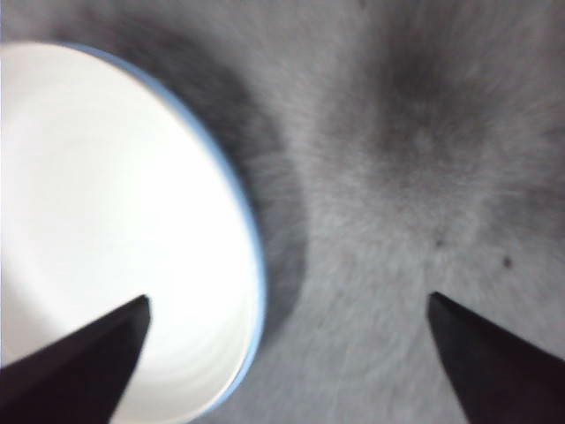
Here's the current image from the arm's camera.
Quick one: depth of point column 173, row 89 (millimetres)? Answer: Along the camera's viewing axis, point column 173, row 89 is 195 mm out.
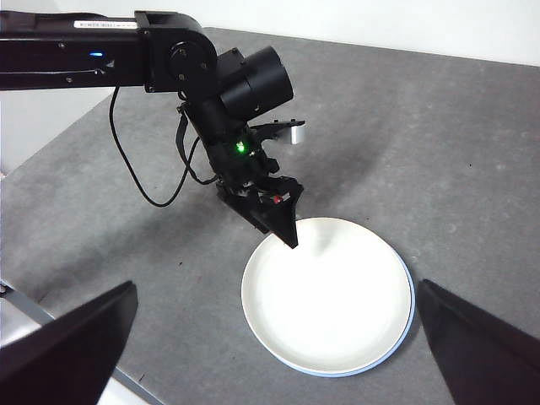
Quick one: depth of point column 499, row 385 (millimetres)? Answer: Along the camera's viewing axis, point column 499, row 385 is 84 mm out.
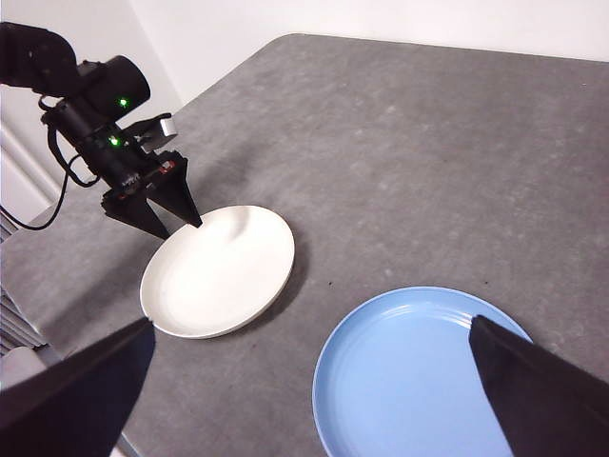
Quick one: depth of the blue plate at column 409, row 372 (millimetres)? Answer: Along the camera's viewing axis, the blue plate at column 409, row 372 is 400 mm out.
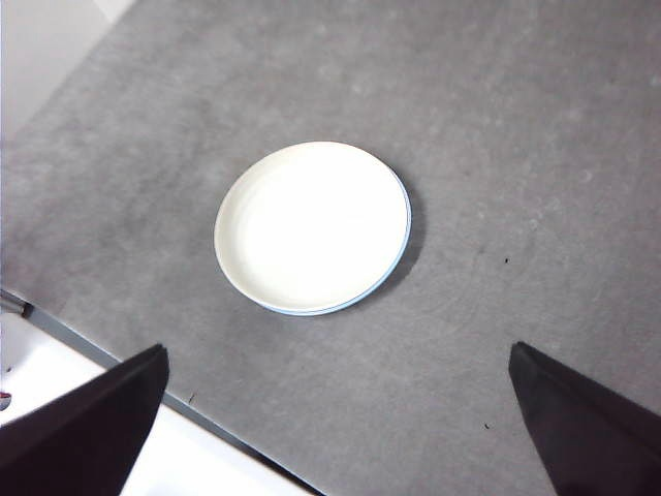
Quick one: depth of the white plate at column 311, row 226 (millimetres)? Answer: Along the camera's viewing axis, the white plate at column 311, row 226 is 501 mm out.
